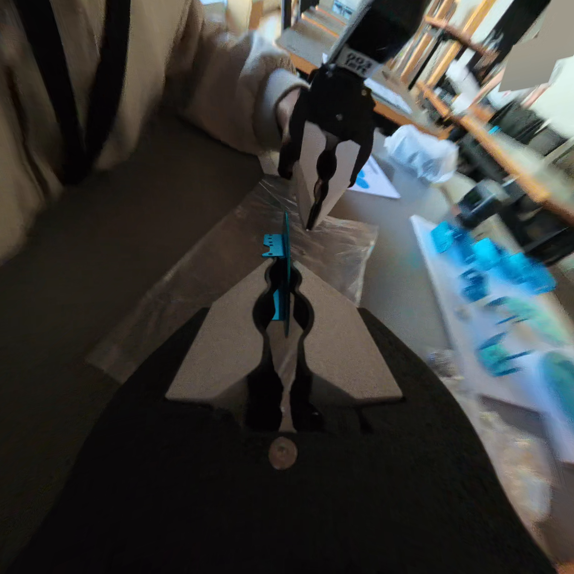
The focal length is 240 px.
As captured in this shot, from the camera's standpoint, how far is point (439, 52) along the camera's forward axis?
3214mm

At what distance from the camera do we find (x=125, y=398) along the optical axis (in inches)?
2.52

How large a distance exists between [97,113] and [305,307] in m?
0.244

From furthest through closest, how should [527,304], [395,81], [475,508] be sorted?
[395,81] → [527,304] → [475,508]

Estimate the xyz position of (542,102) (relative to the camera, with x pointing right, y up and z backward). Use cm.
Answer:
(440.9, 317.7, -415.2)

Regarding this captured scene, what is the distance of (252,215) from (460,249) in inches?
14.75

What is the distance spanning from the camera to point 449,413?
6.0 cm

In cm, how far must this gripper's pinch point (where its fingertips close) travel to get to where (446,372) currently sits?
22.3

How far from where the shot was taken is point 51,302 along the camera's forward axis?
0.161 meters

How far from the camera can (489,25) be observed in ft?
15.627

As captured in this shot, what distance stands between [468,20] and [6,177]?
23.885 feet

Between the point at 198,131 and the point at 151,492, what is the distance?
416mm

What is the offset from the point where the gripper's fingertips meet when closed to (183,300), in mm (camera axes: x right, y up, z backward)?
(-83, -26, -43)

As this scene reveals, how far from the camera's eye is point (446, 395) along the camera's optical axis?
6.4 cm

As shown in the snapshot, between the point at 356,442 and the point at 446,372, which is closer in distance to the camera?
the point at 356,442

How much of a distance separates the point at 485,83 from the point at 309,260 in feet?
14.323

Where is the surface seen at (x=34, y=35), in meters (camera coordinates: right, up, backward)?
(-0.136, 0.136, -0.130)

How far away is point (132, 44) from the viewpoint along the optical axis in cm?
19.8

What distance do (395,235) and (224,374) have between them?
386 mm

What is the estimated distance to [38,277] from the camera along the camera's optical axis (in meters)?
0.167

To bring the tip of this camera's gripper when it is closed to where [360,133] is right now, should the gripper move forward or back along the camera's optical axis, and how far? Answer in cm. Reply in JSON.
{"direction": "forward", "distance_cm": 9.9}

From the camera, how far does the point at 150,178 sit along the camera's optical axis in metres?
0.262

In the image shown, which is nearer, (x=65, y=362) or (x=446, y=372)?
(x=65, y=362)

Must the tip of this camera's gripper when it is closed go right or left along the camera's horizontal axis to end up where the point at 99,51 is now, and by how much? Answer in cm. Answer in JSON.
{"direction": "left", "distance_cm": 13.2}

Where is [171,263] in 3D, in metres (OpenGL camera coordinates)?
(-0.101, 0.021, -0.210)

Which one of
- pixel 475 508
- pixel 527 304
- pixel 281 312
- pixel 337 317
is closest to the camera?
pixel 475 508

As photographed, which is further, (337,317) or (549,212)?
(549,212)
